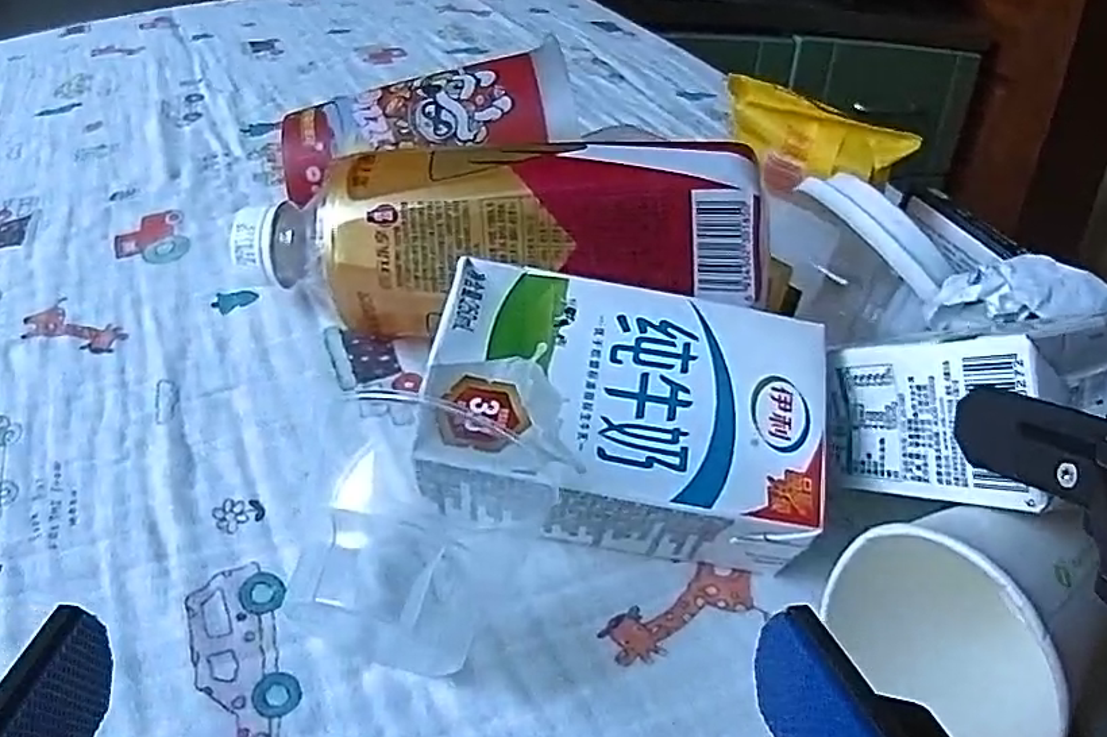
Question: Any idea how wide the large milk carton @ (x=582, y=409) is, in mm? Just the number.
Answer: 71

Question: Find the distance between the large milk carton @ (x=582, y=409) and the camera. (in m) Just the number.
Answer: 0.216

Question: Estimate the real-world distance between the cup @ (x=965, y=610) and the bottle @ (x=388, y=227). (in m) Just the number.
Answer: 0.199

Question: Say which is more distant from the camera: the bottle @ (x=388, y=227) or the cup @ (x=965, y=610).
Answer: bottle

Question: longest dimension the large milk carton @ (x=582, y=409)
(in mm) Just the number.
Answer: 109

